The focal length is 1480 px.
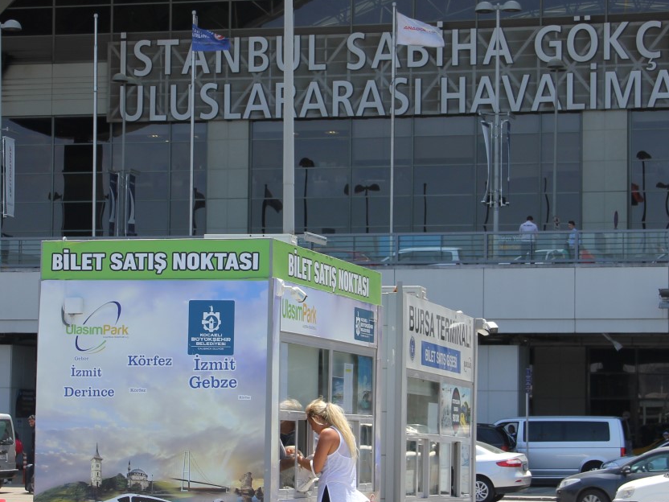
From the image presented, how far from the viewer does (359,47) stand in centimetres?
4648

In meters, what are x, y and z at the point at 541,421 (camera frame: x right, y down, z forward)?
(4.95, 4.06, 35.28)

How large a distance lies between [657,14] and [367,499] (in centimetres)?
3469

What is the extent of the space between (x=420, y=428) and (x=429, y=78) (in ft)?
107

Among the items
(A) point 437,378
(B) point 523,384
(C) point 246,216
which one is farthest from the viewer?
(C) point 246,216

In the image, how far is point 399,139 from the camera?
4639cm

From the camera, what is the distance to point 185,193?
47231mm

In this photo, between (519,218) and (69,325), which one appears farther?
(519,218)

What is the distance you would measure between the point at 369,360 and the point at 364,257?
2545 cm

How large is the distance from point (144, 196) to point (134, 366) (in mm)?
36252

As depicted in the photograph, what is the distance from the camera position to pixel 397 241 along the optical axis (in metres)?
39.4

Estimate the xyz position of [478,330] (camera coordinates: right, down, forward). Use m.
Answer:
(1.59, 0.88, 16.42)

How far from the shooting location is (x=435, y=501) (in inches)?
577

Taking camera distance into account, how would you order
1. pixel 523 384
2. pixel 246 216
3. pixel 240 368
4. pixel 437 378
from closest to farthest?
pixel 240 368 → pixel 437 378 → pixel 523 384 → pixel 246 216

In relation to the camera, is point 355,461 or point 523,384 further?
point 523,384

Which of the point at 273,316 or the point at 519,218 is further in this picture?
the point at 519,218

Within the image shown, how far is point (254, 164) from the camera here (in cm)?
4725

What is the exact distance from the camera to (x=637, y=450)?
42482 millimetres

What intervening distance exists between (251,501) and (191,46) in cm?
3557

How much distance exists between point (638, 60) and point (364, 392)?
33.4 meters

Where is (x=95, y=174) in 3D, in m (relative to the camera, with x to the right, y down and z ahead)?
(-7.58, -2.43, 47.09)

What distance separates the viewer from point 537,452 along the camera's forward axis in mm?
35299

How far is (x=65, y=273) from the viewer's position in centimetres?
1212
